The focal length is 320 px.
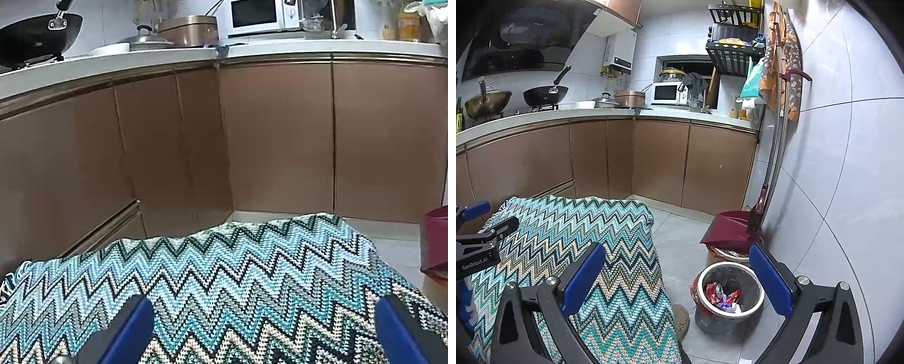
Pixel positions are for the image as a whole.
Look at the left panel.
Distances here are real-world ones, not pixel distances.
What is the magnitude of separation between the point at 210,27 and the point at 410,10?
993mm

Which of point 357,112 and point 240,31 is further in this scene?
point 240,31

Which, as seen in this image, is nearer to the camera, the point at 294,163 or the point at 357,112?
the point at 357,112

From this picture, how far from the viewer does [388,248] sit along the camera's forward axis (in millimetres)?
1161

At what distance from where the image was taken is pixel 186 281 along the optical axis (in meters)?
0.423

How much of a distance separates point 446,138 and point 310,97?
1.792 feet

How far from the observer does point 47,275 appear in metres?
0.463

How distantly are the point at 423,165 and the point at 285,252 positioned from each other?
914 mm

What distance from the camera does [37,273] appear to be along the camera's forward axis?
1.552 feet

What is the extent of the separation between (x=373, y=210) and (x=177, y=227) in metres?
0.781

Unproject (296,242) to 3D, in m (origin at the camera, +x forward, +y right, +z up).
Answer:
(0.475, 0.110, -0.093)

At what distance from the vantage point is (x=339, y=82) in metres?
1.080

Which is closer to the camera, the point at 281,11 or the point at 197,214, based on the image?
the point at 197,214

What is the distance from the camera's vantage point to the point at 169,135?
98.1 cm

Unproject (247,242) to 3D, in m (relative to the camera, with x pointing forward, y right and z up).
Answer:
(0.493, 0.036, -0.093)

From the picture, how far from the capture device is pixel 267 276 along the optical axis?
41.0cm

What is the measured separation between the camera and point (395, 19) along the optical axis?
1.273 meters

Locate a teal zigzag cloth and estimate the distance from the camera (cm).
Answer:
[259, 275], 41.3 cm
